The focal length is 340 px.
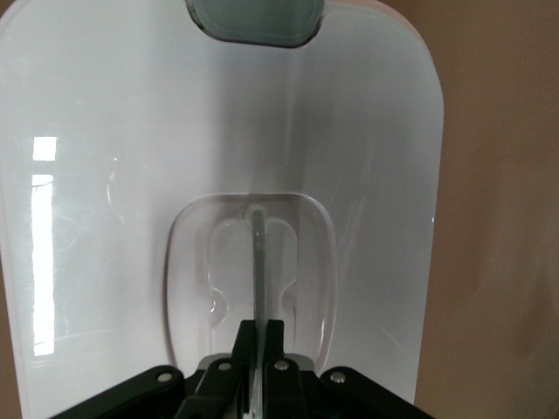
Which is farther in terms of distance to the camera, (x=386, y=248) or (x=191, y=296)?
(x=386, y=248)

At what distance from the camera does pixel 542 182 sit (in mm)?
416

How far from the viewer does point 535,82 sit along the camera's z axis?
1.244 feet

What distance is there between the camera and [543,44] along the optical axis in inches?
14.64

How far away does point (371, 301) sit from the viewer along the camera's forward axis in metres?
0.253

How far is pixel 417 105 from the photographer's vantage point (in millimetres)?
234

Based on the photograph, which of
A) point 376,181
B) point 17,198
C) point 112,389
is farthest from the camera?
point 376,181

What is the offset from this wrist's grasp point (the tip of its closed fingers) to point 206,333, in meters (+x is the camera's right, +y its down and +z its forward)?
(-0.039, 0.016, 0.054)

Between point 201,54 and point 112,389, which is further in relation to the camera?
point 201,54

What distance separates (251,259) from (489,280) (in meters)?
0.357

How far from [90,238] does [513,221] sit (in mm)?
455

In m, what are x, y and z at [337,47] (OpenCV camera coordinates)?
(0.035, -0.104, 0.212)

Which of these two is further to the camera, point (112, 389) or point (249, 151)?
point (249, 151)

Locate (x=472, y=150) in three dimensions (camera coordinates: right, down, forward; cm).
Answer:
(21.7, -7.1, 38.2)

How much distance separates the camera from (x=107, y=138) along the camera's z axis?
0.194 metres

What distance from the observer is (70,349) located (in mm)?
204

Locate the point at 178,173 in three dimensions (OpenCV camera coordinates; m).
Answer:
(-0.063, -0.024, 0.207)

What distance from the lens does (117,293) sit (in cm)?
21.0

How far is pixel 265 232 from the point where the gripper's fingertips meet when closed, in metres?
0.064

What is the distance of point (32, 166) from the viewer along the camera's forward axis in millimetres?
184

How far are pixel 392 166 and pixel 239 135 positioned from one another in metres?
0.109

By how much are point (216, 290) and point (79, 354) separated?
0.299 ft

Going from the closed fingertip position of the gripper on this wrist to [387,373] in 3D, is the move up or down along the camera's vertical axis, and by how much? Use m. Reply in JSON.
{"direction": "down", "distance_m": 0.066}

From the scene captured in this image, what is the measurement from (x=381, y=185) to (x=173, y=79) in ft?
0.496

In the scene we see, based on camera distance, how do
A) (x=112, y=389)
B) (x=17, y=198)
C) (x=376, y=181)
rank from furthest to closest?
(x=376, y=181) → (x=17, y=198) → (x=112, y=389)

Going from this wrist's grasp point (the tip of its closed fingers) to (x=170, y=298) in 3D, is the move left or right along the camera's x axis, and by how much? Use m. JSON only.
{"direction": "left", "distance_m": 0.061}
